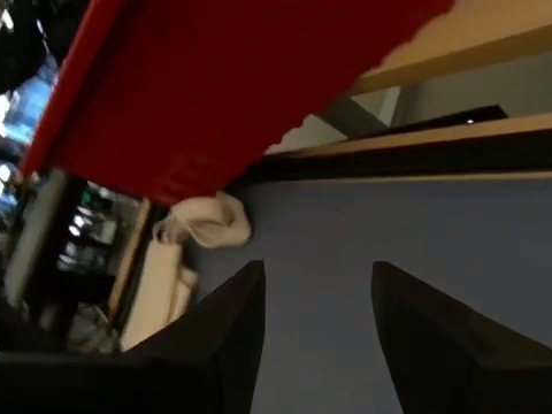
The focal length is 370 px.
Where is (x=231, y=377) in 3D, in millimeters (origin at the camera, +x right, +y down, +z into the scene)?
(-8, 29, 63)

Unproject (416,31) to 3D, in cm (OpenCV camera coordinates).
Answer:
(11.8, -14.6, 30.8)

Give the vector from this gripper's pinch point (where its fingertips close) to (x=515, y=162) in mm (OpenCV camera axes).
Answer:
(143, -48, 129)

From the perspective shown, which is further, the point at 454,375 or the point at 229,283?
the point at 229,283

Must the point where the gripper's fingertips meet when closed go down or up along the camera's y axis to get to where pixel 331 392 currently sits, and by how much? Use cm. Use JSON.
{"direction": "down", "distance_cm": 13.0}

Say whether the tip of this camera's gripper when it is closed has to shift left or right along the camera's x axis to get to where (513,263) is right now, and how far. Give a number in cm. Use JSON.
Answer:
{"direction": "right", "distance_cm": 13.3}

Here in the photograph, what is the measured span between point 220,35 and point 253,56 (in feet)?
0.110

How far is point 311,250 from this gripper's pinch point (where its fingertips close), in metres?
0.267

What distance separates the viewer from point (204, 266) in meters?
0.541

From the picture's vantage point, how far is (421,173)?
0.978 feet

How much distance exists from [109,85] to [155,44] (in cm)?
6.0

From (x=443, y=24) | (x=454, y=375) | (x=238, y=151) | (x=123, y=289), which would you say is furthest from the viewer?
(x=123, y=289)

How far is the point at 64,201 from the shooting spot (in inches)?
39.11

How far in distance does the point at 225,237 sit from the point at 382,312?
39.0 centimetres

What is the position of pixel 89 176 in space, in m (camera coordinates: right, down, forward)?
(-0.206, -0.033, 0.411)

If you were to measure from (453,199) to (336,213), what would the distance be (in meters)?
0.118

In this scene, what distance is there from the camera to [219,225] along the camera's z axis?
472mm

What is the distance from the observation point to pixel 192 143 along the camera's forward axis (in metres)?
0.393

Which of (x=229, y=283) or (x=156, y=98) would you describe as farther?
(x=156, y=98)

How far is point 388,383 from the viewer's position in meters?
0.263

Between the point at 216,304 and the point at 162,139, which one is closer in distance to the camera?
the point at 216,304

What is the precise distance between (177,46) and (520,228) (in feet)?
0.945

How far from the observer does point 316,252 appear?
0.367 m

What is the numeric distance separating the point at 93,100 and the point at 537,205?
1.179 ft

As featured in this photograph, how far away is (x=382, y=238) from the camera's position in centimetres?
30.9

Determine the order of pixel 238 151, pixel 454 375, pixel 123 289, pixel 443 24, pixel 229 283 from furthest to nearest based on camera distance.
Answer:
pixel 123 289 → pixel 238 151 → pixel 443 24 → pixel 229 283 → pixel 454 375

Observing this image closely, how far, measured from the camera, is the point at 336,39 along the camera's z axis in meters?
0.313
